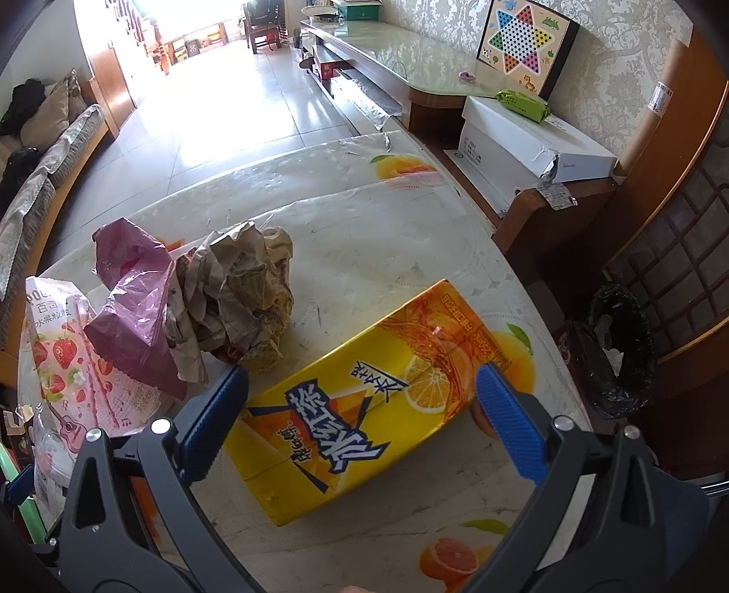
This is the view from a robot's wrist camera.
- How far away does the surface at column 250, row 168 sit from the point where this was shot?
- 0.233 m.
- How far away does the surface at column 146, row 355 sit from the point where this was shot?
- 0.106 m.
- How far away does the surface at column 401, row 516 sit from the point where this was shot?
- 0.107 m.
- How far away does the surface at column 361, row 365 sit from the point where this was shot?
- 0.113 m.
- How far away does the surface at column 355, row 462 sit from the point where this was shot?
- 0.093 m.
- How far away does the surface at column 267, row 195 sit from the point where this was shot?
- 0.214 m.
